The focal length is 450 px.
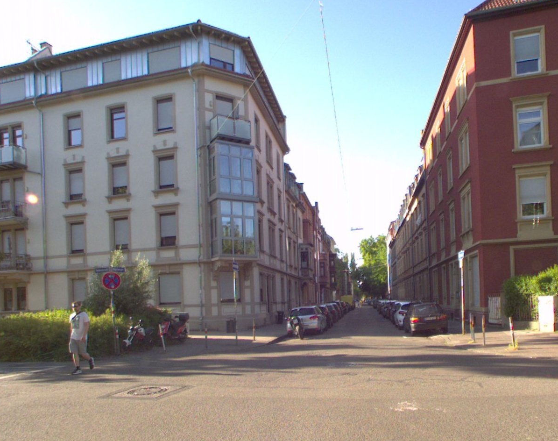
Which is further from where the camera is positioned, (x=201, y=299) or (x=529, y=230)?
(x=201, y=299)

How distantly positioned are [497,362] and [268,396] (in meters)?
6.22

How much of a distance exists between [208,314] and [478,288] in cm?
1446

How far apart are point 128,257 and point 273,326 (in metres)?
9.97

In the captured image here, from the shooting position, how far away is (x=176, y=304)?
26.1 meters

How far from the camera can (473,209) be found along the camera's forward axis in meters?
22.5

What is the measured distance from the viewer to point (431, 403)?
6176 mm

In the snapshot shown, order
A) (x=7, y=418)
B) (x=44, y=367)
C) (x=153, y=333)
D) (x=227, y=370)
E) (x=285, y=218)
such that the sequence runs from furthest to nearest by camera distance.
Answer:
(x=285, y=218)
(x=153, y=333)
(x=44, y=367)
(x=227, y=370)
(x=7, y=418)

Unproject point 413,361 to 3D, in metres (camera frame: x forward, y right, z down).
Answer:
(10.60, 3.36, 3.41)

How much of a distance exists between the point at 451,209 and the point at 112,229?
20720 mm

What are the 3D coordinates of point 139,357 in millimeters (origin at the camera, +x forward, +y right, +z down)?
(15199, -4688, 4567)

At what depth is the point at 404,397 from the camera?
21.5ft

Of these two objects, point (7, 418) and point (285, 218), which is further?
point (285, 218)

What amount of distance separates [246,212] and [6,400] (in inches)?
768

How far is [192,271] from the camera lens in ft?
84.6

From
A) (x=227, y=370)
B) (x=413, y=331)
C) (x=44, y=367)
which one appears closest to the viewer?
(x=227, y=370)

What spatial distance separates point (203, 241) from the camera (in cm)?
2578

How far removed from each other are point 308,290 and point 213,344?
1320 inches

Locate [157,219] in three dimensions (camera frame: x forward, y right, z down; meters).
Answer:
(27.03, -6.89, 0.04)

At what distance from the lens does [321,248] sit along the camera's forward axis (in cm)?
6888

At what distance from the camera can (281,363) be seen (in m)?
11.3

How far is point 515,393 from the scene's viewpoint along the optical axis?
6.46m

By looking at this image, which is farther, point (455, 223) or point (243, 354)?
point (455, 223)
